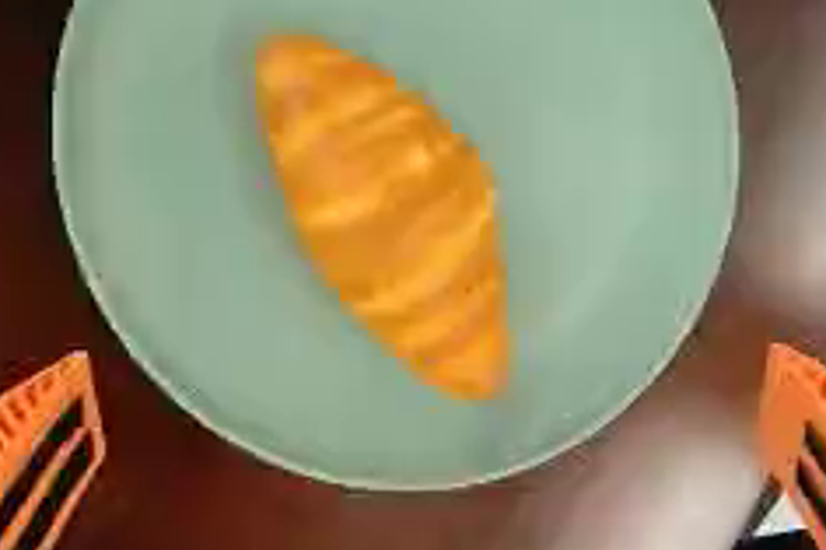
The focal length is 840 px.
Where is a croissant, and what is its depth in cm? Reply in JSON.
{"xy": [386, 215], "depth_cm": 26.9}
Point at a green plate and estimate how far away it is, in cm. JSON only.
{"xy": [600, 78], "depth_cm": 33.2}
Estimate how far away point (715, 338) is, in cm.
34.6
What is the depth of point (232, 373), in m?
0.283
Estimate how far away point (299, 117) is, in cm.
27.4
